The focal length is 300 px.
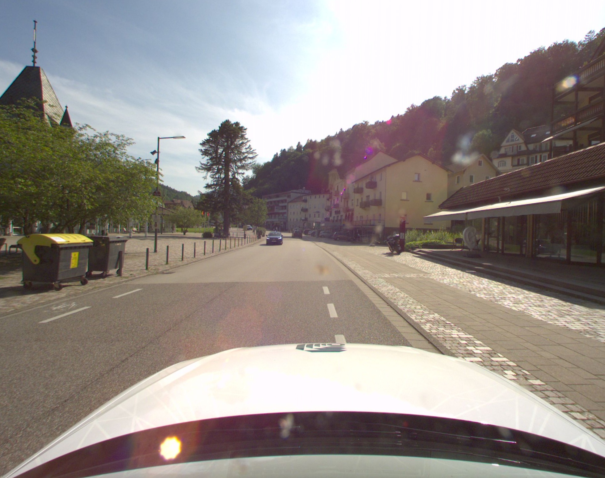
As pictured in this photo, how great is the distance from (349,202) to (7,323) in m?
66.9

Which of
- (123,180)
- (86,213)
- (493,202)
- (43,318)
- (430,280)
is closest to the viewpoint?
(43,318)

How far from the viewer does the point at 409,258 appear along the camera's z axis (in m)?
17.0

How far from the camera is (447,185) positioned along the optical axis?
49.2 meters

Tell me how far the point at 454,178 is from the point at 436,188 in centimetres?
960

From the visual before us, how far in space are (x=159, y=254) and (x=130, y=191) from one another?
4.43 m

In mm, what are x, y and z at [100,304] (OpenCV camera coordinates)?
(-4394, 1411, 6842)

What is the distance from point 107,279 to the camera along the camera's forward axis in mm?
10067

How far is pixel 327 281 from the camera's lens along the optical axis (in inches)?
364

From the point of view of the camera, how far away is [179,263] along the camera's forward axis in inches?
591

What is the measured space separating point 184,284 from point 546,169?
15.0 m

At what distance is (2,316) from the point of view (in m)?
5.99

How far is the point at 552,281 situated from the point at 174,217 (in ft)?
162

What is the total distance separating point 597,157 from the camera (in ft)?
32.0

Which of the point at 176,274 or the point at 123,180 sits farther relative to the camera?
the point at 123,180

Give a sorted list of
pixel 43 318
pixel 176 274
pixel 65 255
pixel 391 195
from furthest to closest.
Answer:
1. pixel 391 195
2. pixel 176 274
3. pixel 65 255
4. pixel 43 318

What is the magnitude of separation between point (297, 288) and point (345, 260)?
8329mm

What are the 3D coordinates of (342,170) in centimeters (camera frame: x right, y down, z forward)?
(1036, -1700, 7445)

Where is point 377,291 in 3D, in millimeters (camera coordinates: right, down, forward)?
(1902, 1311, 7509)

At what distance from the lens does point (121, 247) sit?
1097cm

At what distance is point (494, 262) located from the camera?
1246cm

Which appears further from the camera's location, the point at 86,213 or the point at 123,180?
the point at 86,213
